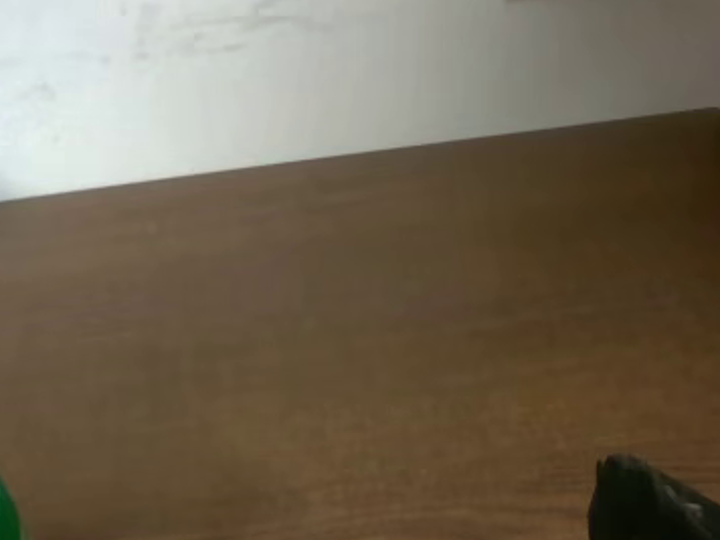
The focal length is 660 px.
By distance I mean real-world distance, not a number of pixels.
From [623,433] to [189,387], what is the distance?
0.731ft

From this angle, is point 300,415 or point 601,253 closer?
point 300,415

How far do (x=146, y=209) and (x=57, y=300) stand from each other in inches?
5.65

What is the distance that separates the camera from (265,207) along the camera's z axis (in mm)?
555

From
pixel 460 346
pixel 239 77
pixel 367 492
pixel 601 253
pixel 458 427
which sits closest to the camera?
pixel 367 492

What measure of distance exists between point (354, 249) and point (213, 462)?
0.218 meters

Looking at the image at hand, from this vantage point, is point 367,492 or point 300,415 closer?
point 367,492

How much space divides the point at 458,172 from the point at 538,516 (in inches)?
14.45

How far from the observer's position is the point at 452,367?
38.3cm

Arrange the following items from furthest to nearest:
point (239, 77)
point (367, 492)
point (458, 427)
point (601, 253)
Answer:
point (239, 77)
point (601, 253)
point (458, 427)
point (367, 492)

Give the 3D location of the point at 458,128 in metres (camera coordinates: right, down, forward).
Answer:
(0.094, -0.140, 0.665)

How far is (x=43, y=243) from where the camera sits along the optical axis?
0.503 metres

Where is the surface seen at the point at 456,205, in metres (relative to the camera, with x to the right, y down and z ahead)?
(0.076, -0.053, 0.555)

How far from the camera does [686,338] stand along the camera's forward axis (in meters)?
0.408

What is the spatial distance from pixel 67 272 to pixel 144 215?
10.0 cm

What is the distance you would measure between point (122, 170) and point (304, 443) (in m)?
0.372

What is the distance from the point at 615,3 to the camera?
2.113 feet

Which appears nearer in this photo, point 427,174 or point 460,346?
point 460,346

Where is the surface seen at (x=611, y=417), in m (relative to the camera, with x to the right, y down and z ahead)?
(0.123, 0.073, 0.352)

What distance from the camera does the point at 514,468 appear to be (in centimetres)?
32.2

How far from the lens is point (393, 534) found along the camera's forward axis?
288mm

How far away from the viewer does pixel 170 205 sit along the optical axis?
22.11 inches

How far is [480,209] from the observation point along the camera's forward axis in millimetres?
548
